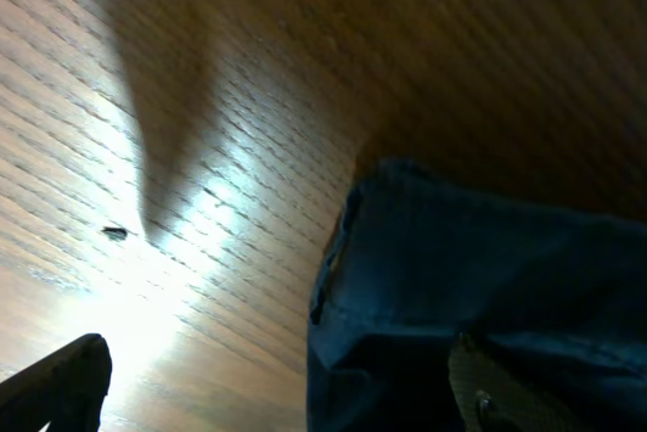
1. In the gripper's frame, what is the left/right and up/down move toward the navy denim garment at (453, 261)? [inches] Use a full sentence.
Aligning the claw with the navy denim garment at (453, 261) in the gripper's own frame takes 1.6 inches to the right and 0.8 inches up.
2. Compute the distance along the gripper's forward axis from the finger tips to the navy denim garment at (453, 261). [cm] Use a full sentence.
The fingertips would come level with the navy denim garment at (453, 261) after a forward move of 0.9 centimetres.
